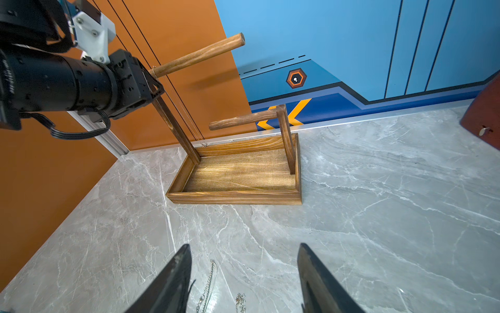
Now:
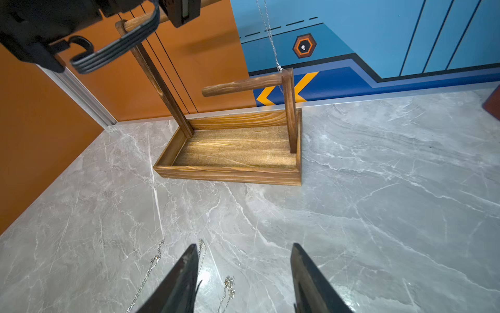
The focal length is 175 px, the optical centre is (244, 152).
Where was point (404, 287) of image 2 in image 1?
[398, 296]
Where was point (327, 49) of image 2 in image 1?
[316, 80]
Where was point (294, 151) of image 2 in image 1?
[294, 172]
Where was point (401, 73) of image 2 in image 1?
[386, 96]
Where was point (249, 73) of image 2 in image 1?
[249, 103]
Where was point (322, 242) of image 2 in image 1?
[323, 256]
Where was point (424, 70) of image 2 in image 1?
[406, 92]
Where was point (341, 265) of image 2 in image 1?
[341, 278]
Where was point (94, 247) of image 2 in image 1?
[113, 273]
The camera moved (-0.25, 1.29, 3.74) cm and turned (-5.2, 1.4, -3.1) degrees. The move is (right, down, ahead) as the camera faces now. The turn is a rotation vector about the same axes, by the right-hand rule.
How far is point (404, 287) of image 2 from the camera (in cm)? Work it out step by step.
Same point in image 1: (398, 296)
Lens distortion: small, but non-square pixels can throw off triangulation
Depth ≈ 18.7 cm
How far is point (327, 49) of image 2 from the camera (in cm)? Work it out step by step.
Same point in image 1: (316, 80)
Lens distortion: small, but non-square pixels can throw off triangulation
Depth ≈ 36.9 cm
